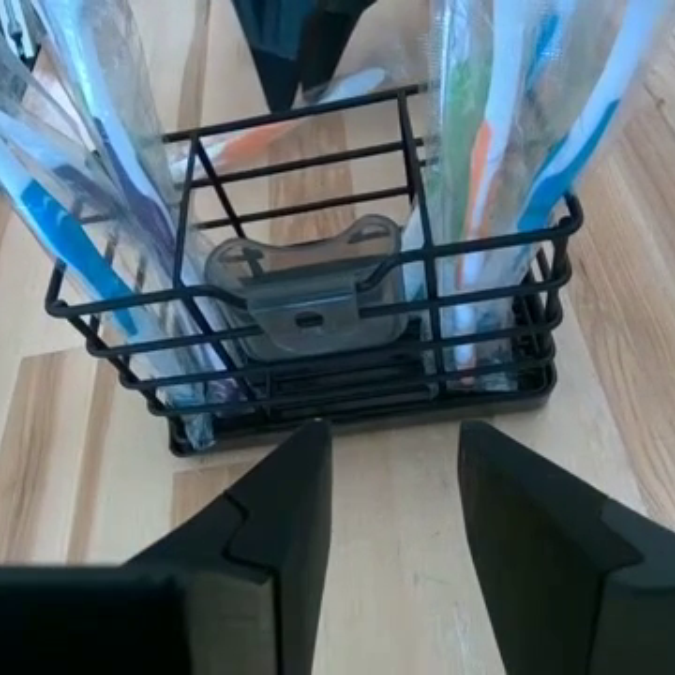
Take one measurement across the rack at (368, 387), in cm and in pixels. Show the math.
Real span ≈ 14.8 cm
Edge pixels: (45, 305), (573, 233)
Span in the image = √((573 - 45)² + (305 - 233)²) = 533 px
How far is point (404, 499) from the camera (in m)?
0.23
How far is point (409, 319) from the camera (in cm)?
20.3
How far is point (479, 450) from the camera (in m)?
0.09
